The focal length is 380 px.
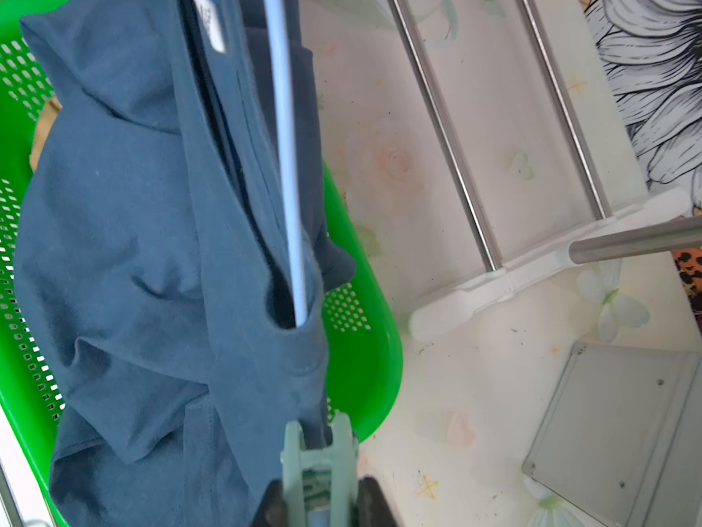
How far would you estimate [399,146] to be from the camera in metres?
0.442

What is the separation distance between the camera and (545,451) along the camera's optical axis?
0.429 meters

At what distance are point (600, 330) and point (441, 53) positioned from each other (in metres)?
0.369

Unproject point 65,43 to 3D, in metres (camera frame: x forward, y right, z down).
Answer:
(0.224, -0.175, -0.125)

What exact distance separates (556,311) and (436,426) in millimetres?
199

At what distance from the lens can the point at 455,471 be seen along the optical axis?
0.421 m

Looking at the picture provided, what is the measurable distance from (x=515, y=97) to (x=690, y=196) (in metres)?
0.252

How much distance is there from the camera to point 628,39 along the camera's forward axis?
0.525 meters

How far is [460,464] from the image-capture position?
0.423 m

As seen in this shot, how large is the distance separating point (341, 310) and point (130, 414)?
0.598 feet

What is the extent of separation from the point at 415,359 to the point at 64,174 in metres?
0.349

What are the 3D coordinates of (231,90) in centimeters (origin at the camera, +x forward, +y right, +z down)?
(11.9, -3.8, -5.0)

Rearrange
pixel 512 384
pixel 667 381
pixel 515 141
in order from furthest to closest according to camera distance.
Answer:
1. pixel 515 141
2. pixel 512 384
3. pixel 667 381

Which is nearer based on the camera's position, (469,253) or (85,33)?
(85,33)

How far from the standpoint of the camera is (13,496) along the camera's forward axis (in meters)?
0.306

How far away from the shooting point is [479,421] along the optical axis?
435 millimetres

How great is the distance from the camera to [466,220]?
0.456 m

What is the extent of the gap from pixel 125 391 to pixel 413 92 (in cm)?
40.5

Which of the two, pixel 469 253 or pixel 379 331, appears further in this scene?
pixel 469 253

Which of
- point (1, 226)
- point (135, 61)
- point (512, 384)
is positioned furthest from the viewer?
point (512, 384)

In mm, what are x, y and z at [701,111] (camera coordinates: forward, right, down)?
(481, 403, -163)

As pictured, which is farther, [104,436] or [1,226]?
[1,226]

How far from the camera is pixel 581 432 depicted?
40.8cm
